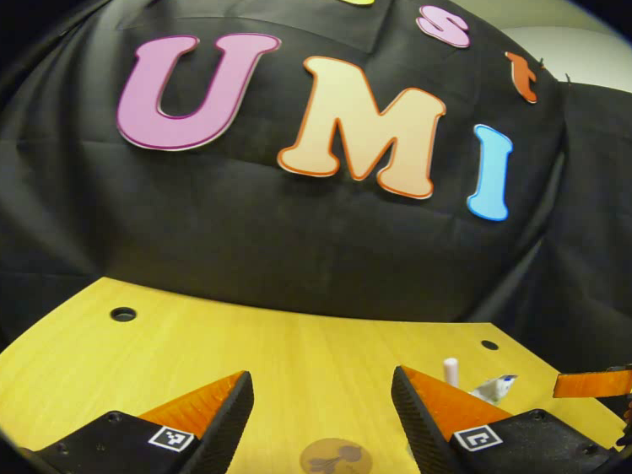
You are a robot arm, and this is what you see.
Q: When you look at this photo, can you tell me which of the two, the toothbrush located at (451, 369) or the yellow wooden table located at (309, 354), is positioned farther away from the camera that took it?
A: the yellow wooden table
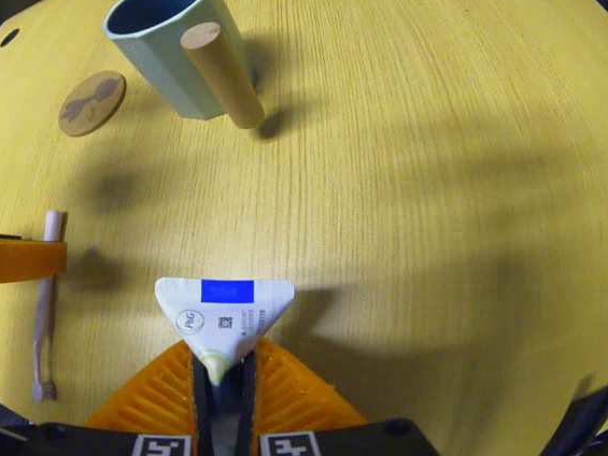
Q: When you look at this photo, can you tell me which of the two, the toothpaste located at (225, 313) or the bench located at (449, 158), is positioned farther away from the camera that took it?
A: the bench
